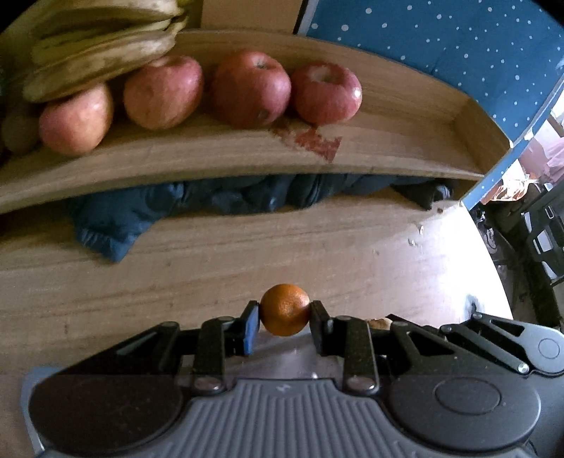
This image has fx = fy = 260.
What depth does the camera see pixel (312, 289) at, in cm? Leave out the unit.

22

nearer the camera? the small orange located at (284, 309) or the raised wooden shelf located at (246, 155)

small orange

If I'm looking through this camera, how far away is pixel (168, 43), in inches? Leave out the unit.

5

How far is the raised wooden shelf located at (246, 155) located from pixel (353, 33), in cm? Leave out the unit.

18

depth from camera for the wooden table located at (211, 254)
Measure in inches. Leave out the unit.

9

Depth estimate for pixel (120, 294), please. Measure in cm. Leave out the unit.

18

